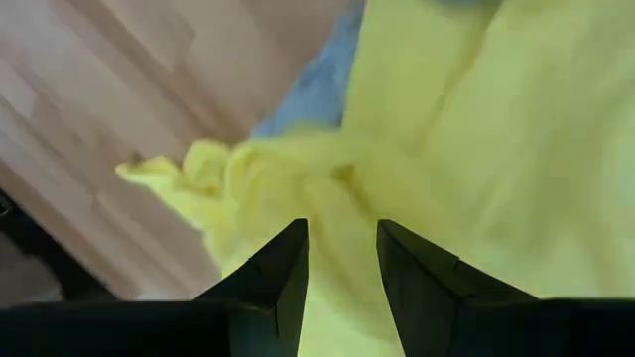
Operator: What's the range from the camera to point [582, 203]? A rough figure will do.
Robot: around 16 cm
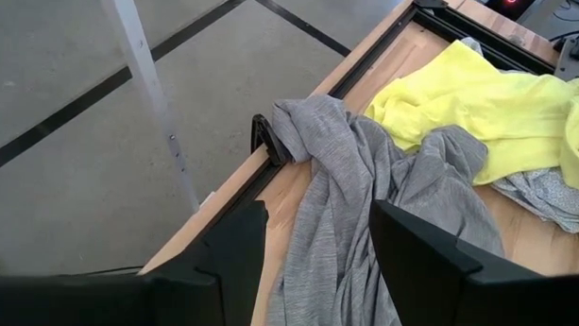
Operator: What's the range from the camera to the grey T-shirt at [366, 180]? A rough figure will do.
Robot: around 38 cm
